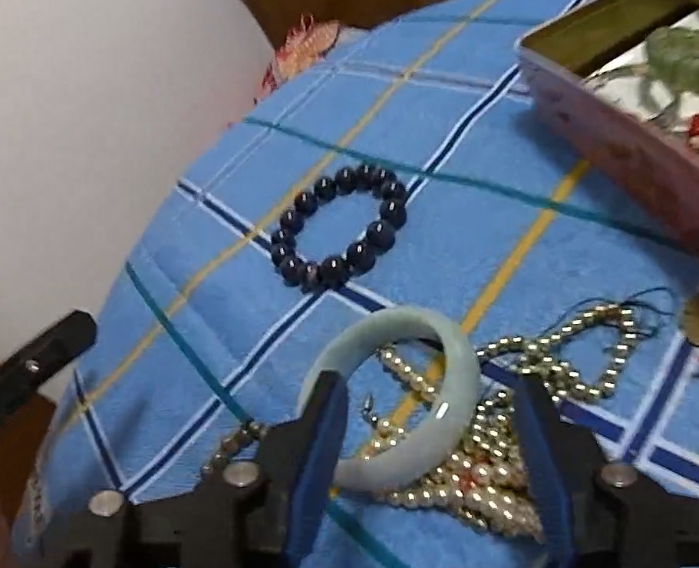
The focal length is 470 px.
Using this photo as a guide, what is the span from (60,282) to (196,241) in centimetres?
92.3

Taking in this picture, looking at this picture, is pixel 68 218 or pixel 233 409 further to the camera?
pixel 68 218

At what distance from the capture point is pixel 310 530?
0.079 m

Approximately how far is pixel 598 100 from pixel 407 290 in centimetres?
11.3

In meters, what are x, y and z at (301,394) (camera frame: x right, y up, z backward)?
(-0.021, -0.046, -0.193)

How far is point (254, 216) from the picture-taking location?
0.293 metres

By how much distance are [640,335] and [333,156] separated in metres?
0.216

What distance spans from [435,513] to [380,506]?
20 millimetres

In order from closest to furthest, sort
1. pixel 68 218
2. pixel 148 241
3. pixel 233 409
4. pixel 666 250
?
1. pixel 666 250
2. pixel 233 409
3. pixel 148 241
4. pixel 68 218

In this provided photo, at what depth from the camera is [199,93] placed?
1231mm

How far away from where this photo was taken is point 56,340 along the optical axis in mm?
172

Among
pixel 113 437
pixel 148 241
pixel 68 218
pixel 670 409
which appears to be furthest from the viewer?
pixel 68 218

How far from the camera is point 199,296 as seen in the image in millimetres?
269

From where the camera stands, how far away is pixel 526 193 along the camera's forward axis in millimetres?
202

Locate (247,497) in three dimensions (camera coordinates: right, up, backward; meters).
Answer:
(-0.019, -0.037, -0.075)

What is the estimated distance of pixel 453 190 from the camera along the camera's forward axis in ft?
0.740

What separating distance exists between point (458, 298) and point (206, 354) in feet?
0.439

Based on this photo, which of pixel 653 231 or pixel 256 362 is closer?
pixel 653 231

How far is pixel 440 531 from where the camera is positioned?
0.135 m

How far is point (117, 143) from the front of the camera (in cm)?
106.4

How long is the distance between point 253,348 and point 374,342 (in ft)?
0.227

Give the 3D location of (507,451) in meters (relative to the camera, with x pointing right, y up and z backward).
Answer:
(0.047, -0.052, -0.133)
